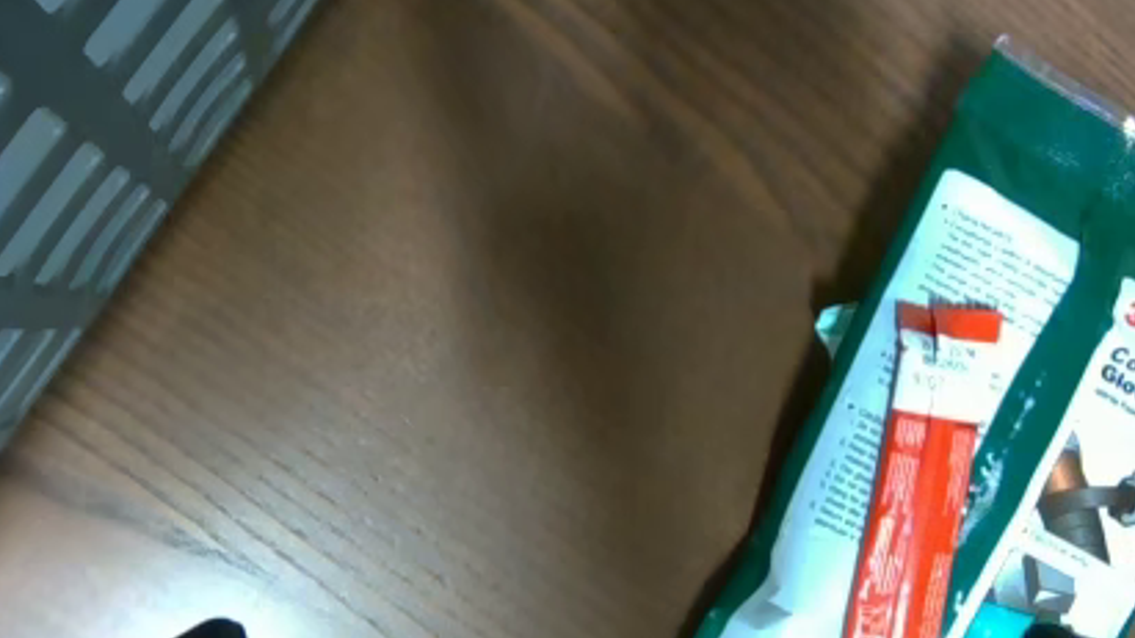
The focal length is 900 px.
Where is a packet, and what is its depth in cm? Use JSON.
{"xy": [943, 379], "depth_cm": 26.8}
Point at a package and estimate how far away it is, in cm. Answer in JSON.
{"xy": [1078, 230], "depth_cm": 27.5}
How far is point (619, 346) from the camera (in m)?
0.29
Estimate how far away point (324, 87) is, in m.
0.27
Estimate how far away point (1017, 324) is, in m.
0.27
